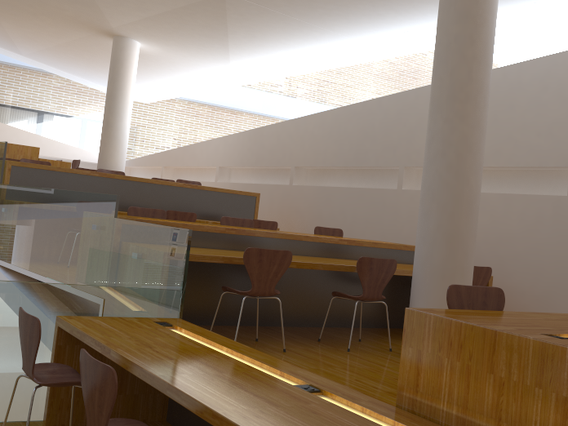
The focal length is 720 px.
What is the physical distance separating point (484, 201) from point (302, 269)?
7.17ft

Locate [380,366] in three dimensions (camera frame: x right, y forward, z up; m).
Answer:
(0.64, 4.88, -1.02)

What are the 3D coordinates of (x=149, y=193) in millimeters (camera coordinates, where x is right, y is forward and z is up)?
(-1585, 8498, 236)

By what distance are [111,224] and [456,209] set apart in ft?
8.24

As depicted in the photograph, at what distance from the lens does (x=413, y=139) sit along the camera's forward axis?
322 inches

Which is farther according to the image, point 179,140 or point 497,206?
point 179,140

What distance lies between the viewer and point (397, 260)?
692 cm

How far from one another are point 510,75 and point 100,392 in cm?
573

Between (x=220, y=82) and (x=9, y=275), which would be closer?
(x=9, y=275)

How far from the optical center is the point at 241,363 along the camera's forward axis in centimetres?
332

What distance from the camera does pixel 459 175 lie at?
5166mm

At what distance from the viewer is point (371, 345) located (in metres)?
5.71

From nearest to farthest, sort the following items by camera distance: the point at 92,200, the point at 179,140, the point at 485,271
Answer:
the point at 92,200 < the point at 485,271 < the point at 179,140

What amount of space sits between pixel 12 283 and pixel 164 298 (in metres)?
0.89

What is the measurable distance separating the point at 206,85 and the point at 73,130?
155 inches

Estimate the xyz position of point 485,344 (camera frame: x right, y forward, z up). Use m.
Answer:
(0.70, 2.55, -0.45)

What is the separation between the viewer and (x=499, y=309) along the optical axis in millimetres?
3498

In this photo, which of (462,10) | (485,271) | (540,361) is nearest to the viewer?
(540,361)

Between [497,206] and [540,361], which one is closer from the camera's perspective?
[540,361]

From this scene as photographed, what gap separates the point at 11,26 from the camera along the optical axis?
12.1m

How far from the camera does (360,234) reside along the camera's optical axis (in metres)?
8.79

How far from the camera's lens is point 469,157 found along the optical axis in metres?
5.18

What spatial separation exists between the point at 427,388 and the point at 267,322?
3.40 metres
